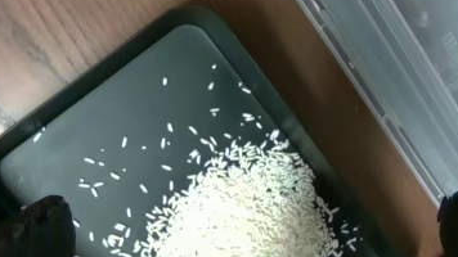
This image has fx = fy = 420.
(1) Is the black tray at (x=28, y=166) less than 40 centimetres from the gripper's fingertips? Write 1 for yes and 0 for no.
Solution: 1
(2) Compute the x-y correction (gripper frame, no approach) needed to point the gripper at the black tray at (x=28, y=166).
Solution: left: 14.2 centimetres; down: 9.8 centimetres
